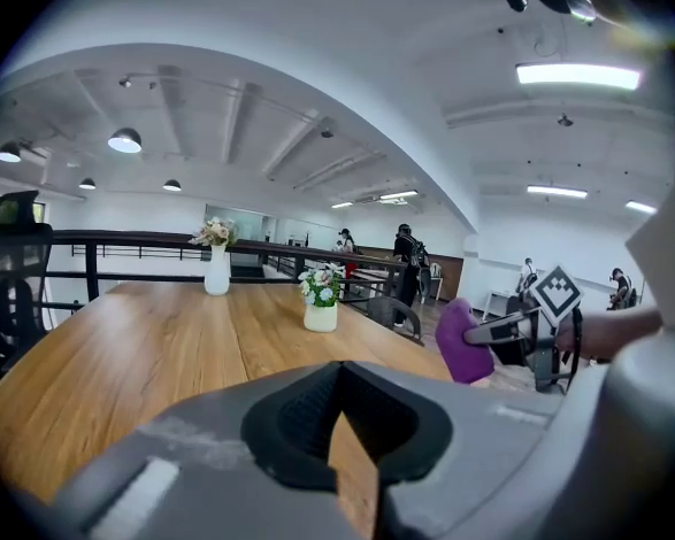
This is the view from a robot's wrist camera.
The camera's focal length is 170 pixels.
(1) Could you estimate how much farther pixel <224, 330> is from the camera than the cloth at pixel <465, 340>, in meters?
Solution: approx. 0.149 metres
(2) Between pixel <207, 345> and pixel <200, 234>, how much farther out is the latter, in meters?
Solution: approx. 0.224 metres
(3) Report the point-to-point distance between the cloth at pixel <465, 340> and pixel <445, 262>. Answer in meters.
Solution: approx. 5.244 metres
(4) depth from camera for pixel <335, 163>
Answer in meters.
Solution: approx. 4.225 metres
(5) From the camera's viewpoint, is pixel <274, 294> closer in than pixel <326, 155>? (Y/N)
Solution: Y
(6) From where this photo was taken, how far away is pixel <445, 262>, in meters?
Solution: approx. 4.586 metres
